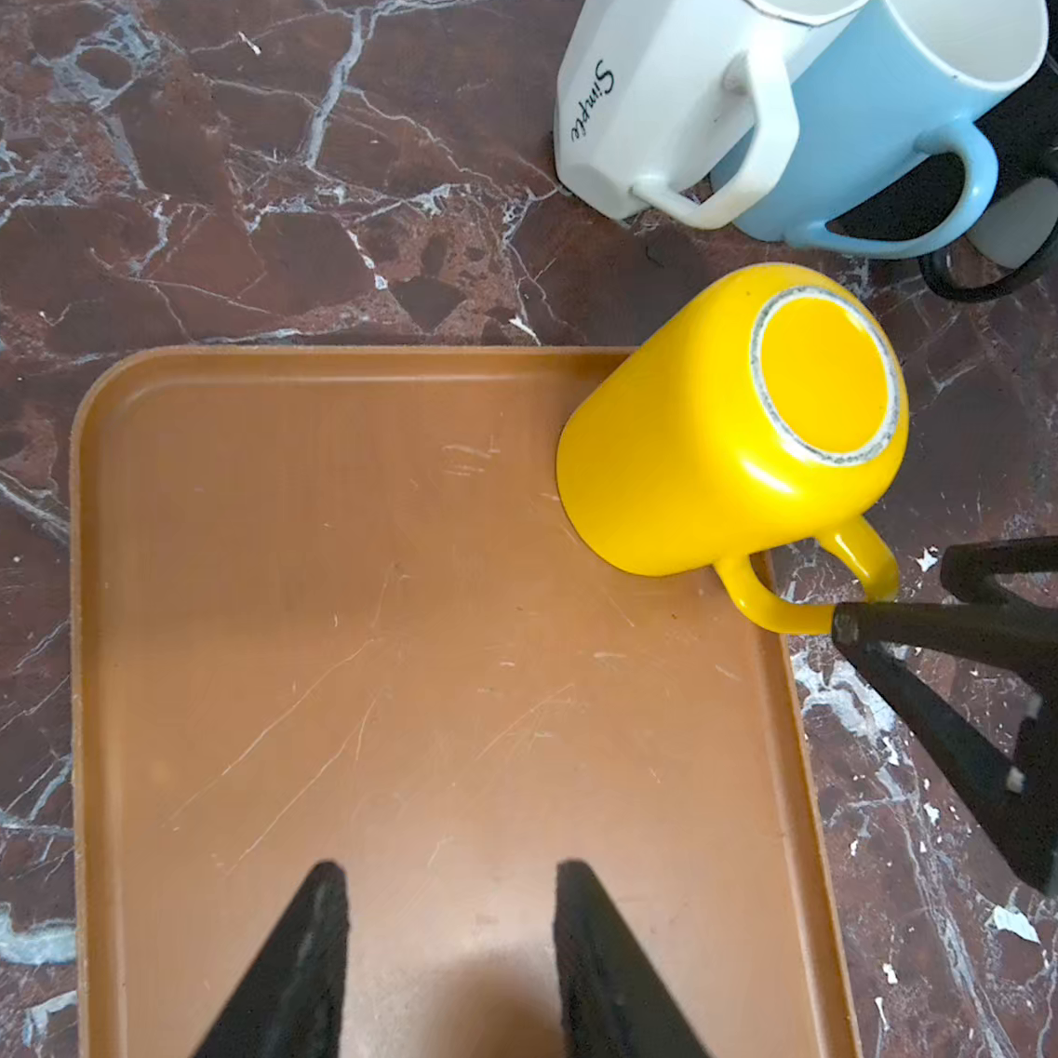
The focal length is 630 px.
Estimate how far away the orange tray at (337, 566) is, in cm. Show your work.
Real size ~ 27.9 cm
Edge pixels: (73, 725), (800, 725)
Size in pixels = 800 - 73 = 727 px
Distance = focal length * real size / size in pixels = 630 * 27.9 / 727 = 24.2 cm
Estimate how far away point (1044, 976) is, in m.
0.285
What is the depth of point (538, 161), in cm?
29.4
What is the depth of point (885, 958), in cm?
26.8
